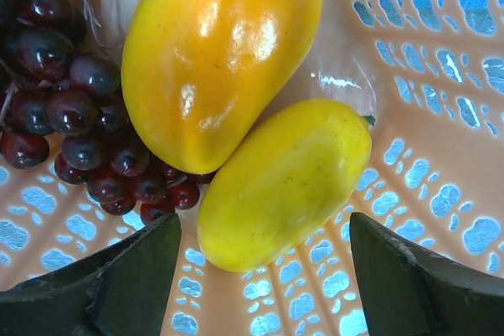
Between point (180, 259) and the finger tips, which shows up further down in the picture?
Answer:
point (180, 259)
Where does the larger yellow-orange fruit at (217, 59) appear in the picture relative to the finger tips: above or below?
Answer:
above
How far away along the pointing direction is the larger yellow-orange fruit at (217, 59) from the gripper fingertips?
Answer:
1.1 in
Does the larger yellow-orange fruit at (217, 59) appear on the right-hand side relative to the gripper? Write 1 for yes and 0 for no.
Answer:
0
